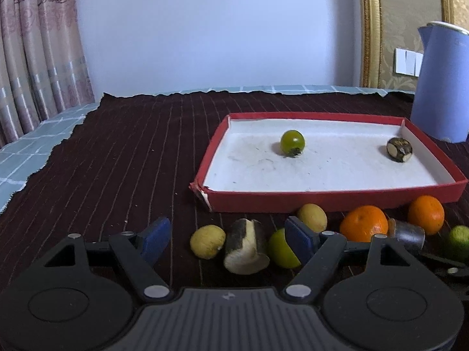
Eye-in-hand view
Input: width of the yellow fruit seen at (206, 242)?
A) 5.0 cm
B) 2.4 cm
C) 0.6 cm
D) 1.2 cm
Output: B
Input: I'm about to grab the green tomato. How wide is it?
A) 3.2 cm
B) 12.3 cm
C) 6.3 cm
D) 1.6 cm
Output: A
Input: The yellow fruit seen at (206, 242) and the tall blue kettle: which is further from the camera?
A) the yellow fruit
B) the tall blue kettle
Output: B
